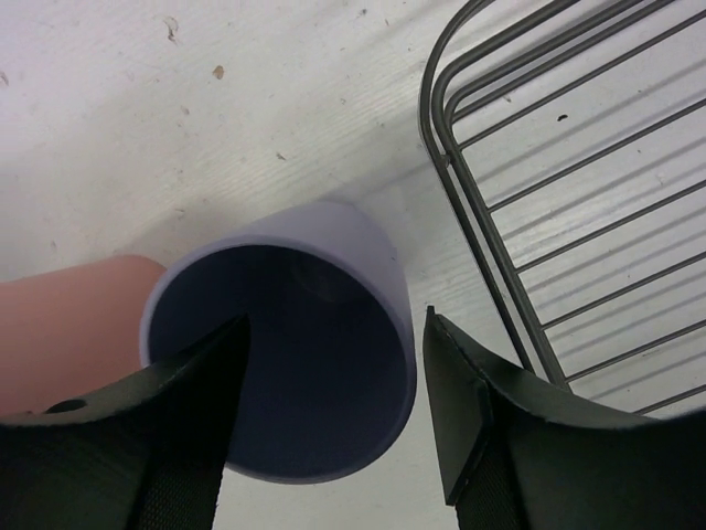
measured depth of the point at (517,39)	7 inches
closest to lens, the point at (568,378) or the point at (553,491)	the point at (553,491)
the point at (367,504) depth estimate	10 inches
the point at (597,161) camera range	8 inches
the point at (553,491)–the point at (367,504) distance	9 inches
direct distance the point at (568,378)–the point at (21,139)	12 inches
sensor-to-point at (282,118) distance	8 inches
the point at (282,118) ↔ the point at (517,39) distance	4 inches
